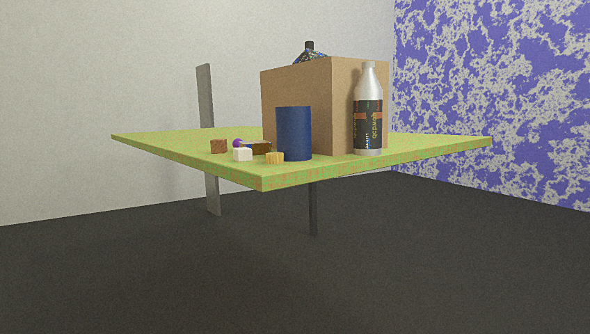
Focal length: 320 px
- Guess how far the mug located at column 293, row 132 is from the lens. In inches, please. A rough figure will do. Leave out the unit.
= 26
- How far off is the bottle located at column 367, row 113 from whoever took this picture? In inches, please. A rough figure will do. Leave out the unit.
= 28
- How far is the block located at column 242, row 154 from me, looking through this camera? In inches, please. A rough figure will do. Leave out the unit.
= 27
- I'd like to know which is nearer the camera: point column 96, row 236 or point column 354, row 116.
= point column 354, row 116
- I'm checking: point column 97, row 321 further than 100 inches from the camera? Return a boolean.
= false
